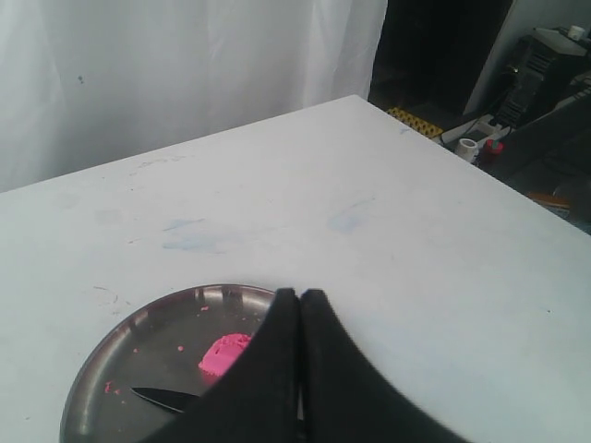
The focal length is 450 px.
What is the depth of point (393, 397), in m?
0.071
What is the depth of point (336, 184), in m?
0.721
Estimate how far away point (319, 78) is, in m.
0.997
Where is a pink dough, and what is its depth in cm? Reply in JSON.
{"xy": [226, 350], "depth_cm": 44.1}
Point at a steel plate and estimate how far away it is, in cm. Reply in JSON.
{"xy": [138, 354], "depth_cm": 44.1}
